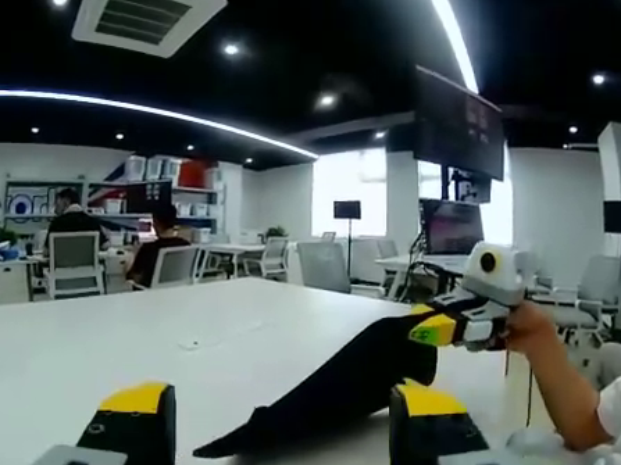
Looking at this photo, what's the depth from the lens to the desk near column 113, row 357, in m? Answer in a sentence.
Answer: Measured from the camera, the desk near column 113, row 357 is 0.428 meters away.
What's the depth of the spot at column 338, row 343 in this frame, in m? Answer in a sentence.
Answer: The spot at column 338, row 343 is at a depth of 0.624 meters.
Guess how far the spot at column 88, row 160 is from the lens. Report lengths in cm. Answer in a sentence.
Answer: Looking through the camera, the spot at column 88, row 160 is about 395.3 centimeters away.
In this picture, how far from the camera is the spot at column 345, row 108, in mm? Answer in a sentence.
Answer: The spot at column 345, row 108 has a depth from the camera of 4054 millimeters.
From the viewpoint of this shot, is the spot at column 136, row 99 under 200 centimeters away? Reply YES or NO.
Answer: NO
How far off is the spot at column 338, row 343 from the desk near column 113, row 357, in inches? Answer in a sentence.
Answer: The Euclidean distance from the desk near column 113, row 357 to the spot at column 338, row 343 measures 19.0 inches.
